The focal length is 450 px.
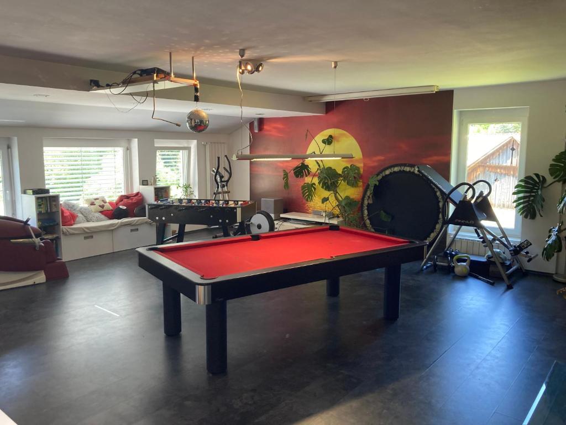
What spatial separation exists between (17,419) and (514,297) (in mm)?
5012

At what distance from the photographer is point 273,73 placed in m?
5.17

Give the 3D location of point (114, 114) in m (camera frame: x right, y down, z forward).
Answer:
(-2.74, -1.59, 7.25)

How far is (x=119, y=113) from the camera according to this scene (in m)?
7.28

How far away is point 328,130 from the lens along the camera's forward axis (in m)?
8.13

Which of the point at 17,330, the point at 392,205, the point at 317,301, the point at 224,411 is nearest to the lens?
the point at 224,411

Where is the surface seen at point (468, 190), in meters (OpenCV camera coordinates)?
(2.46, -0.30, 5.93)

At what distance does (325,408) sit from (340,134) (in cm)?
570

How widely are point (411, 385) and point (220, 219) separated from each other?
409 cm

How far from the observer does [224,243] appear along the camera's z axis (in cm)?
441

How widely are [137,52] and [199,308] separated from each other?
264 centimetres

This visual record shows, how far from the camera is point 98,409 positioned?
9.75 ft

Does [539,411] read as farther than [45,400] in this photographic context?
No

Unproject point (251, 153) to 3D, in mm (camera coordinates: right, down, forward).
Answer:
(-644, -1226, 9211)

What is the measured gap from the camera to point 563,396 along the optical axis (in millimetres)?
2119

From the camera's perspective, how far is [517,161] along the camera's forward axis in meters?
6.55

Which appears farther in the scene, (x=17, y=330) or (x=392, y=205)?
(x=392, y=205)

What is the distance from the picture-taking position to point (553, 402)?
2084 mm

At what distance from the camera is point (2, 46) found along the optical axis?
12.2 ft

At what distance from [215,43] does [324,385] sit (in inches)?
110

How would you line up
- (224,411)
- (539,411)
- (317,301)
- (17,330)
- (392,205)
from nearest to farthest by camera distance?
1. (539,411)
2. (224,411)
3. (17,330)
4. (317,301)
5. (392,205)

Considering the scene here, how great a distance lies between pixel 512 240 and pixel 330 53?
4.32 meters

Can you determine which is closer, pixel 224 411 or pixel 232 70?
pixel 224 411
